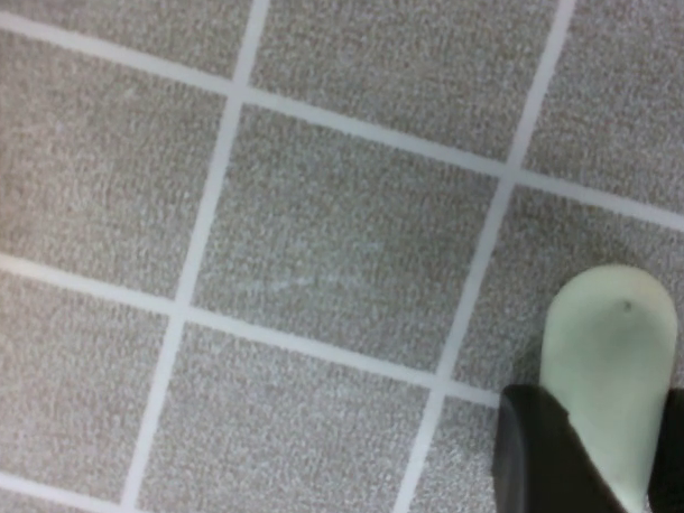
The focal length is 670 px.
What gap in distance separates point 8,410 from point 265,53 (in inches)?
3.37

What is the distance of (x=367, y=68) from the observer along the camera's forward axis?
0.128 meters

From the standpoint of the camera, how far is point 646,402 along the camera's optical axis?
110 millimetres

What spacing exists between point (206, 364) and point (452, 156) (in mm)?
63

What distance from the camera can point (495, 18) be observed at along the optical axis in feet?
0.420

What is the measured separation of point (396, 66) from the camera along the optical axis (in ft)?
0.422

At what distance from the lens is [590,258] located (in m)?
0.133

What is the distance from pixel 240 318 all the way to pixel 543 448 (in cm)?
6.5

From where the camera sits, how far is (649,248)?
0.133 meters

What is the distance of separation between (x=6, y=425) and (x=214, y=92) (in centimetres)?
7.7

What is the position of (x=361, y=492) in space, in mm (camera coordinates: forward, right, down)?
(136, 4, 48)

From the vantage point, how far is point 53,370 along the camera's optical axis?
133 mm

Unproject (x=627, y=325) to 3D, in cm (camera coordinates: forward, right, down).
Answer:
(11.2, 4.7, 1.1)

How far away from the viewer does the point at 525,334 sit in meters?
0.134

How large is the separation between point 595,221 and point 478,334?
0.031 metres

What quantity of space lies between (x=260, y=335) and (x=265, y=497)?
3.3cm

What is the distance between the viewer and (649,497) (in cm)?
11.5

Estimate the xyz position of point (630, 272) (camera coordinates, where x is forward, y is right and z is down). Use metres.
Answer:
(0.120, 0.051, 0.003)
